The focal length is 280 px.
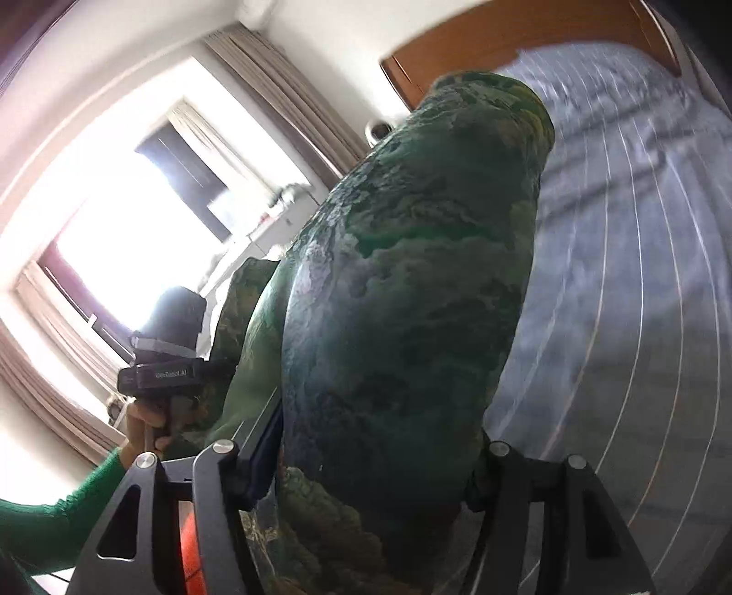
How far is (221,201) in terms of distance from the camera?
2.521 m

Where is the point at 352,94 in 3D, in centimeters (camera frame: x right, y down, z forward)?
(-6.7, -175.6, 170.2)

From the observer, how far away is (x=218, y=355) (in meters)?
0.204

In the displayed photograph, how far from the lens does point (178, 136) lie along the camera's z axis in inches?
82.84

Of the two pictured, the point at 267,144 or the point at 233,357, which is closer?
the point at 233,357

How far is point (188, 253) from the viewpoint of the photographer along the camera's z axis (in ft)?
8.085

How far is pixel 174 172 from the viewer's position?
2.211m

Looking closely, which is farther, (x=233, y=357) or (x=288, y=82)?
(x=288, y=82)

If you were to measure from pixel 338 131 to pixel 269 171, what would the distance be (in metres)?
0.768

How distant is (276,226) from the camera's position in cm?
201.7

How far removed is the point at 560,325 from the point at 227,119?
2.918m

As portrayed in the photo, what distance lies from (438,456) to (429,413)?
1.3 cm

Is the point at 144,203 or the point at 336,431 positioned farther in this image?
the point at 144,203

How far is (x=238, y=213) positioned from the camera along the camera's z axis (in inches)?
103.29

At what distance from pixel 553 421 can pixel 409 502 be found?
0.478 feet

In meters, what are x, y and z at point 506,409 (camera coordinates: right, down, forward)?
(0.107, 0.068, 0.179)

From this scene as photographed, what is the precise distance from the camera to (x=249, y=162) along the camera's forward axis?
232.4 cm
